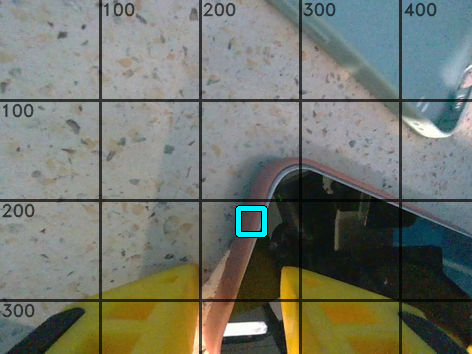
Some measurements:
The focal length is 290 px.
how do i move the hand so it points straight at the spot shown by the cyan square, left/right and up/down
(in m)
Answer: Right 0.003 meters, up 0.019 meters.
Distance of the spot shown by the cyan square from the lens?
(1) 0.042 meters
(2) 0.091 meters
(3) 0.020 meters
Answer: (2) 0.091 meters
